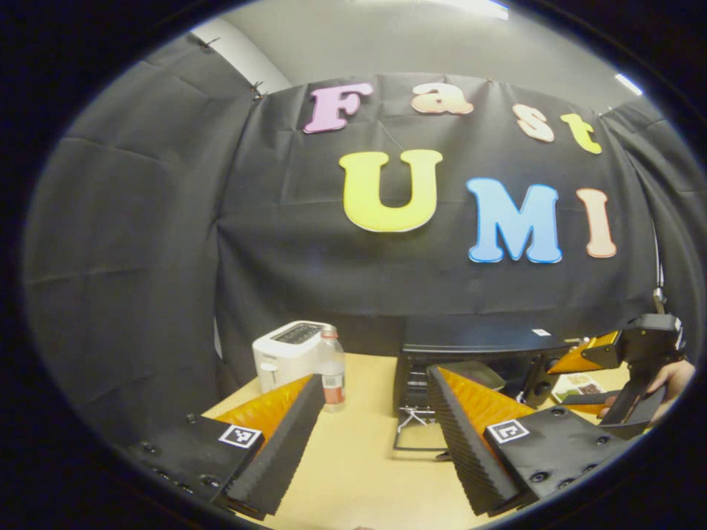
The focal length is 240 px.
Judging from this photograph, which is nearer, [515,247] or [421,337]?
[421,337]

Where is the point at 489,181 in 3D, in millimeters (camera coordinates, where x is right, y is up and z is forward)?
(456, 328, 658)

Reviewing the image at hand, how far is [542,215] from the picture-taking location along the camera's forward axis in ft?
1.98

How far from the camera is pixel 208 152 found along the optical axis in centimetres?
72.7

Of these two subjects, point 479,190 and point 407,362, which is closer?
point 407,362

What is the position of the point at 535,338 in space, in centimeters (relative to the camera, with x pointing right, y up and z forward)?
(35.7, -16.4, 34.1)

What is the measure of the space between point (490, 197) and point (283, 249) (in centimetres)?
73.9

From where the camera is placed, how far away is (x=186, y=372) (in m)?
0.58

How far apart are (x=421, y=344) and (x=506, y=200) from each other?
623mm

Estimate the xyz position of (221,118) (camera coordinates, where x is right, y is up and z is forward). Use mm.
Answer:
(-618, 756, 747)

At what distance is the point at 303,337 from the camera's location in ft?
1.70

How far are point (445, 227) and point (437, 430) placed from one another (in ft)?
2.09

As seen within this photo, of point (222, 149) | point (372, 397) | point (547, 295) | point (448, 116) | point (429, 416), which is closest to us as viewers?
point (429, 416)

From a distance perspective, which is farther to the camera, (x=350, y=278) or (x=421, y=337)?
(x=350, y=278)

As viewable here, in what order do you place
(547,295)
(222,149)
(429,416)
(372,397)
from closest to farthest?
(429,416) → (372,397) → (547,295) → (222,149)

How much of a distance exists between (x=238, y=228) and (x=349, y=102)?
78.3 centimetres

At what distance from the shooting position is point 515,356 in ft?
1.03

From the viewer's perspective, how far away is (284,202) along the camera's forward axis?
0.82m

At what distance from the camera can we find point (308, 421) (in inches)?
3.81

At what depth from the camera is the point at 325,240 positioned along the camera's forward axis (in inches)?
30.36

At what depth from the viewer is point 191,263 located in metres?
0.69

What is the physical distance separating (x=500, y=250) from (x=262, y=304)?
866mm

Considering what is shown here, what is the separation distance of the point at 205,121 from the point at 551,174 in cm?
142.0
